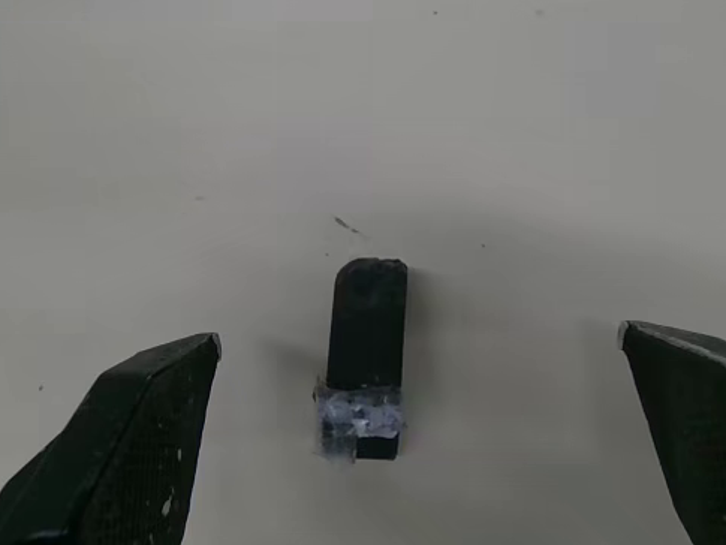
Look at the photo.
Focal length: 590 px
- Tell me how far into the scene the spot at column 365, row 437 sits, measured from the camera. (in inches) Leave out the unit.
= 4.1
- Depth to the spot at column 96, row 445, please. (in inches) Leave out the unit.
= 2.5
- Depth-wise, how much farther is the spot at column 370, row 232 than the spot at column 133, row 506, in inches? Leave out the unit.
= 2.5
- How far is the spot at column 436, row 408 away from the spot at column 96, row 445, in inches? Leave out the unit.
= 2.8
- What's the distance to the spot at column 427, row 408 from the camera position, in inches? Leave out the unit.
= 4.7
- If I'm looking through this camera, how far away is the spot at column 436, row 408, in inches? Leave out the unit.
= 4.7
